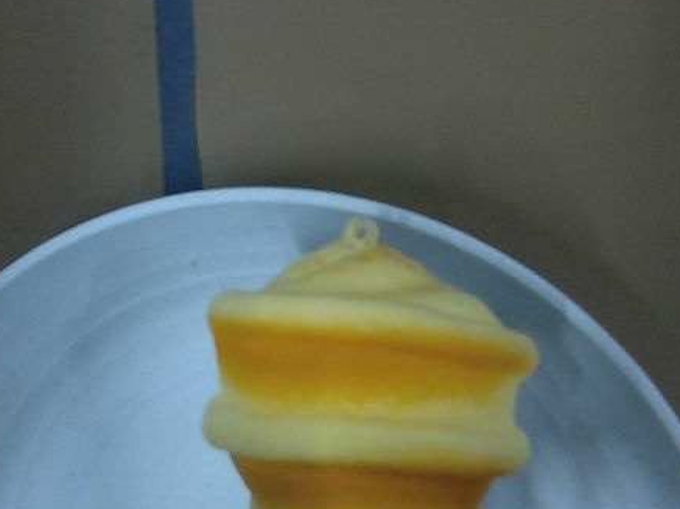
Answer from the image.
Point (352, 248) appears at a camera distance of 155 mm.
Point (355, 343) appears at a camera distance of 127 mm.
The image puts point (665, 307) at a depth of 170 mm.
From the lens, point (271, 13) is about 177 mm away.
